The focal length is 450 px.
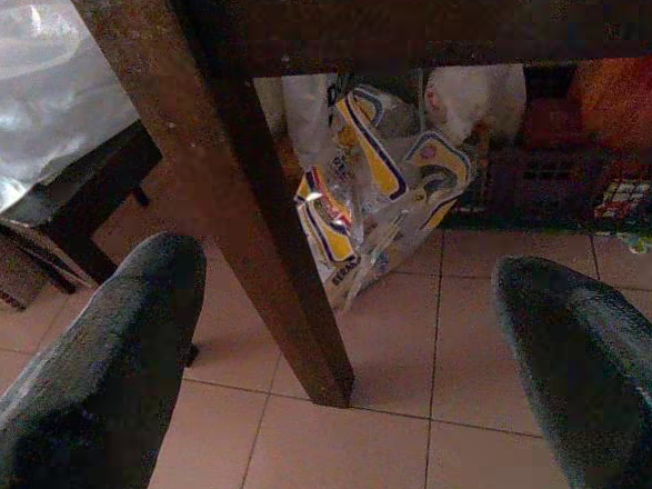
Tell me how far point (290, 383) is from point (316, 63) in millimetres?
647

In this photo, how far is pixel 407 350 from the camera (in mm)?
798

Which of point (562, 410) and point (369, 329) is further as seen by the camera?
point (369, 329)

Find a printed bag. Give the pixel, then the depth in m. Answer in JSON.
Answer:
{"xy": [374, 191], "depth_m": 0.753}

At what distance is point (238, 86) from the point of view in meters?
0.289

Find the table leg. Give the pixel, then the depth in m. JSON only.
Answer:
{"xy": [242, 191], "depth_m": 0.345}

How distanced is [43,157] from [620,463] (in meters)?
0.629

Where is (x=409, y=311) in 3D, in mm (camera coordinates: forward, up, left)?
(839, -125, -154)

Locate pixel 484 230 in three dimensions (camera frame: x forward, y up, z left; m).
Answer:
(0.917, 0.028, -0.323)

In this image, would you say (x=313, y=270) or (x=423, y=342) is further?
(x=423, y=342)

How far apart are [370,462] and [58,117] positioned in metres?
0.655

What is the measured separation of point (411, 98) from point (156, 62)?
59.2 cm

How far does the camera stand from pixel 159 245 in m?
0.087

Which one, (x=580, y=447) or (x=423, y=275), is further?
(x=423, y=275)

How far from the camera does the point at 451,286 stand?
857mm

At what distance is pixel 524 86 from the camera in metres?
0.815

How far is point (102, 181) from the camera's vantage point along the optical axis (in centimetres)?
58.4

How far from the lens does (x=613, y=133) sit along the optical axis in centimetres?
75.5

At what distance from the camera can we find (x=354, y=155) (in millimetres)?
752
